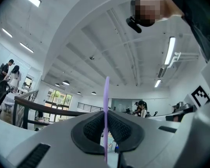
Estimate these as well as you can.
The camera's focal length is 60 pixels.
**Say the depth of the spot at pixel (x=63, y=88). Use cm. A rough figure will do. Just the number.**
629

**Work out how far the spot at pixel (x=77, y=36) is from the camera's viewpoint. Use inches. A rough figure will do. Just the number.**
80

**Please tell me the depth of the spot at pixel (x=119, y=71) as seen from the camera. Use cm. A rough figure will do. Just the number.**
402

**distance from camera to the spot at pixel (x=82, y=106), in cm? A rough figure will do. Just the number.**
708

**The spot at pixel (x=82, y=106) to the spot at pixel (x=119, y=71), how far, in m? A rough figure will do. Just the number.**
6.31

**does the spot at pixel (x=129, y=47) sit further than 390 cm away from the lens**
No.

